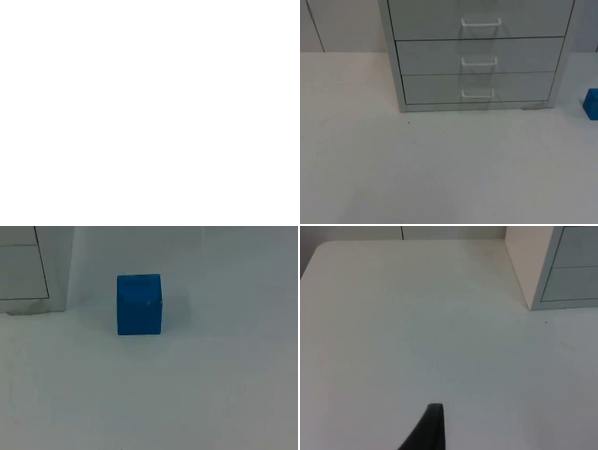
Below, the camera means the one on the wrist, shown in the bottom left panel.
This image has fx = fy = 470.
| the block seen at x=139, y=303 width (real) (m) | 0.050 |
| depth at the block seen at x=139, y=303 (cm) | 50.9 |
